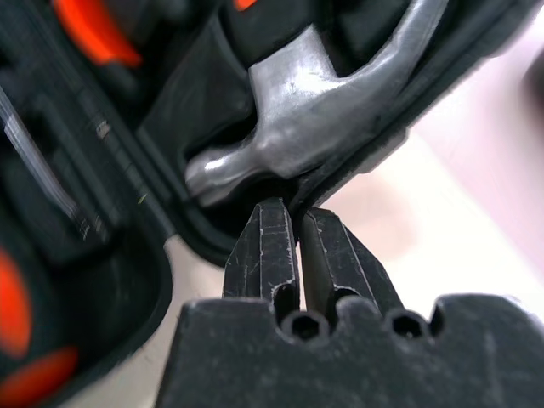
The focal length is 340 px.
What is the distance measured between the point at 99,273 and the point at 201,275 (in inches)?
1.59

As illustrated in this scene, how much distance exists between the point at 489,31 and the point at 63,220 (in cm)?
14.5

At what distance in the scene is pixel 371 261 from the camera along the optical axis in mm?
72

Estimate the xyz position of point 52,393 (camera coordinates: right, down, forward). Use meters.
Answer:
(-0.069, 0.062, 0.106)

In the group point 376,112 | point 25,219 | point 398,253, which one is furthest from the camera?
point 398,253

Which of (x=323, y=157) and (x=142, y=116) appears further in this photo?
(x=142, y=116)

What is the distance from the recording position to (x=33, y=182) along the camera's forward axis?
0.122 m

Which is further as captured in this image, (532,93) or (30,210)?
(532,93)

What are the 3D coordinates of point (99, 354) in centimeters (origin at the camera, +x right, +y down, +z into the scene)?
(-5.8, 5.4, 11.6)

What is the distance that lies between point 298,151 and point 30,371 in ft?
0.349

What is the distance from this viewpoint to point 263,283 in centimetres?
6.3

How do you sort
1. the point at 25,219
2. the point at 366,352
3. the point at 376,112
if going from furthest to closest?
1. the point at 25,219
2. the point at 376,112
3. the point at 366,352

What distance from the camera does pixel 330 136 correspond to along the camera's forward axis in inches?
3.83

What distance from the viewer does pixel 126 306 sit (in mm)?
123

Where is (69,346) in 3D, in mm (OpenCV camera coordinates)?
(-66, 48, 109)

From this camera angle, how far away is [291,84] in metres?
0.106

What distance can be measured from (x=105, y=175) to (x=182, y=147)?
0.108ft

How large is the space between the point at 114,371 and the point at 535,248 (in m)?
0.268

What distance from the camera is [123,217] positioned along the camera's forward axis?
0.129 meters

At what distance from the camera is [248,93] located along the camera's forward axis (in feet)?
0.374

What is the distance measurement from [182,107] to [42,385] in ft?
0.339

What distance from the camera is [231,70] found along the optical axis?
115 mm

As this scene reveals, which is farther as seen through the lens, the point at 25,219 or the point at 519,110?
the point at 519,110
